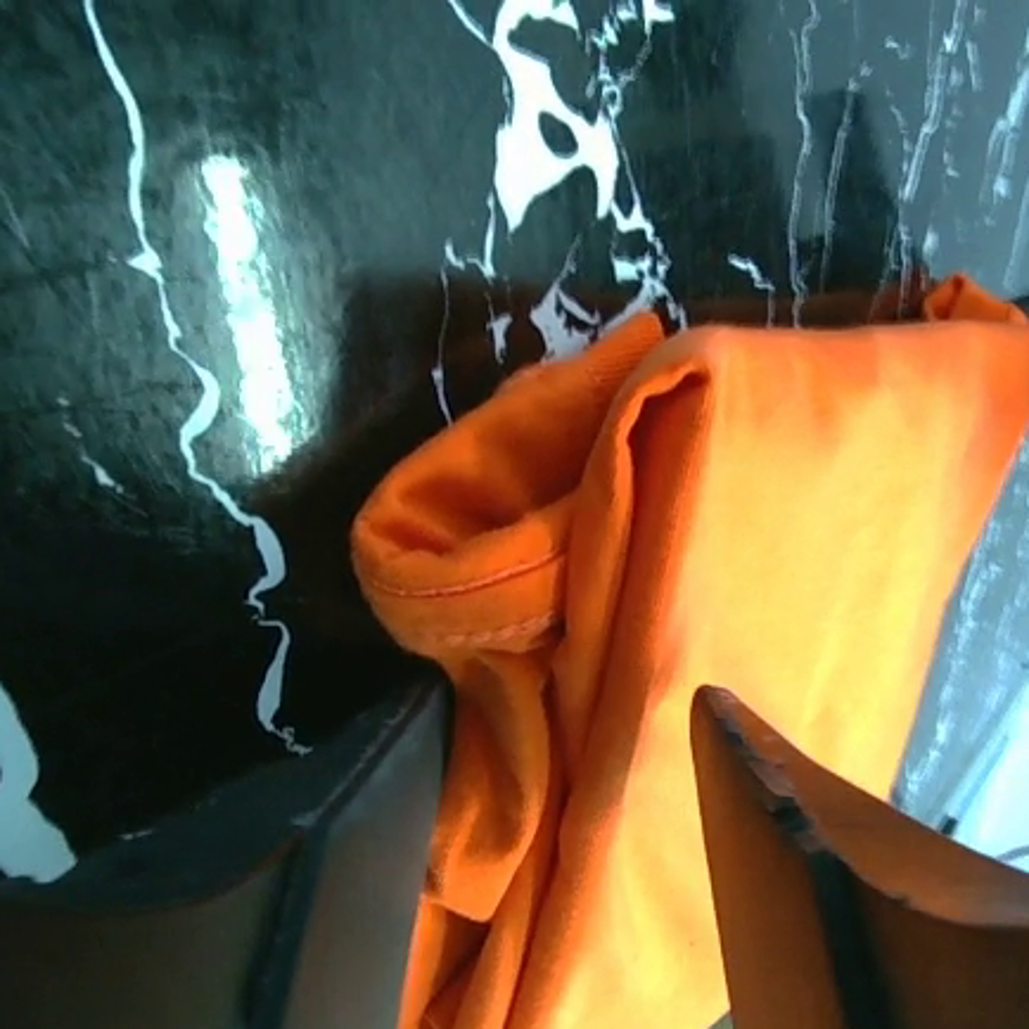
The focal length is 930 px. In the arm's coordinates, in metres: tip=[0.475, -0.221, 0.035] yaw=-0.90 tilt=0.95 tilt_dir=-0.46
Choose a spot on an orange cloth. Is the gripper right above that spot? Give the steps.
Orange cloth: at (745, 510)
Spot straight below the gripper: (560, 697)
Offset right in the image ≈ 0.034 m
Offset up in the image ≈ 0.024 m
Image right, in the arm's axes = (cos(yaw), sin(yaw)) = (cos(-0.90), sin(-0.90)) = (0.622, -0.783)
Image up, in the arm's axes = (-sin(yaw), cos(yaw)) = (0.783, 0.622)
Move = offset right × image right + offset up × image up = 0.034 × (0.622, -0.783) + 0.024 × (0.783, 0.622) = (0.040, -0.012) m
Goal = tip + move = (0.475, -0.221) + (0.040, -0.012) = (0.515, -0.233) m
Distance to move = √(0.040² + (-0.012)²) = 0.042 m
Lined up (within 0.02 m)? 0.042 ≥ 0.02, so no
